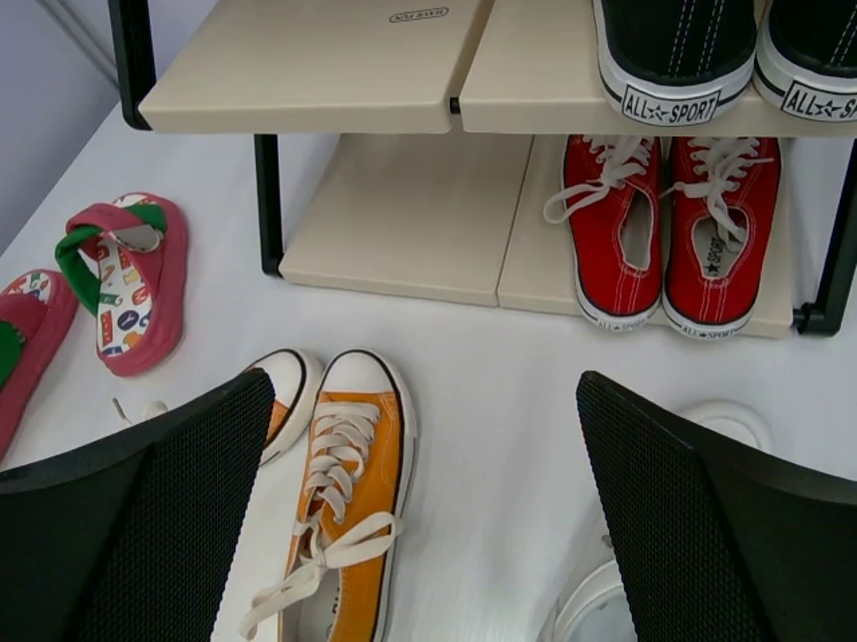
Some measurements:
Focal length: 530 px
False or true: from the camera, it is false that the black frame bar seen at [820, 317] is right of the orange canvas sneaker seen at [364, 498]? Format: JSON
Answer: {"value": "false"}
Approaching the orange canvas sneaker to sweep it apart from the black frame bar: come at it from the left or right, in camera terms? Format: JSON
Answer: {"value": "right"}
